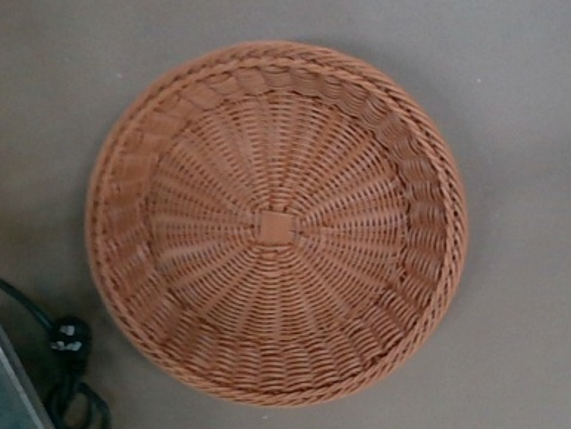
what is distance of the point at (40, 33) to the camera The z-distance from the camera to the point at (40, 33) is 18.2 in.
Find the depth of the point at (153, 389). The camera is separated from the point at (153, 389) by 21.2 in.
Between the point at (14, 426) and the point at (298, 180), how far is it? The 3D distance between the point at (298, 180) and the point at (14, 426) comes to 12.6 in.
